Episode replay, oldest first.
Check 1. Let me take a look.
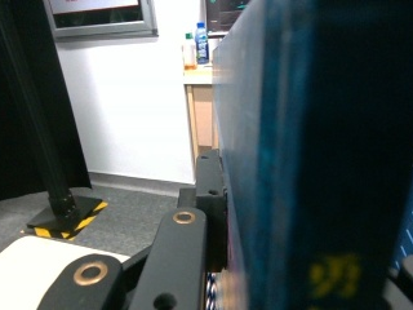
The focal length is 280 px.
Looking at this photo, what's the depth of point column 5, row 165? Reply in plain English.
Roughly 1.47 m from the viewpoint.
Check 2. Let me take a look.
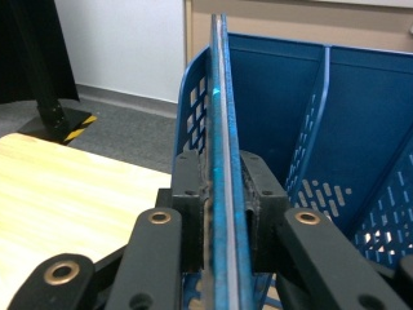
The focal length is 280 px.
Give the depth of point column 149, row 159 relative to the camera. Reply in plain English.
Close to 1.37 m.
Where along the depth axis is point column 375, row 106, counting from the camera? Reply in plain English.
Depth: 0.23 m.
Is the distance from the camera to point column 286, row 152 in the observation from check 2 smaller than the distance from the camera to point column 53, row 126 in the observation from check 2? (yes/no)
yes
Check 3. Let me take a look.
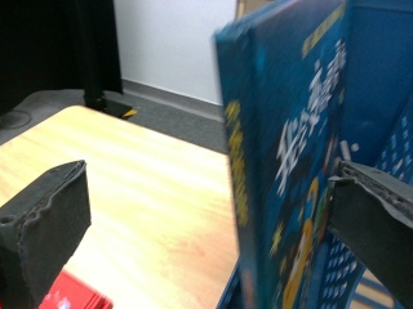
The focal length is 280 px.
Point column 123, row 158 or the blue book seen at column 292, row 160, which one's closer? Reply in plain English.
Going with the blue book seen at column 292, row 160.
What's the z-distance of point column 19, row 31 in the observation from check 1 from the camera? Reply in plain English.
Somewhere near 1.21 m.
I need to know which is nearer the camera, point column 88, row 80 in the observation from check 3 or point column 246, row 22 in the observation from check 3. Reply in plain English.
Point column 246, row 22 in the observation from check 3, I think.
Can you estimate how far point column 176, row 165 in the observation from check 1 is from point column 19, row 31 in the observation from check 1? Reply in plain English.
Somewhere around 0.99 m.
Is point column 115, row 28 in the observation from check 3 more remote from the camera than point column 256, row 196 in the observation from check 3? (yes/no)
yes
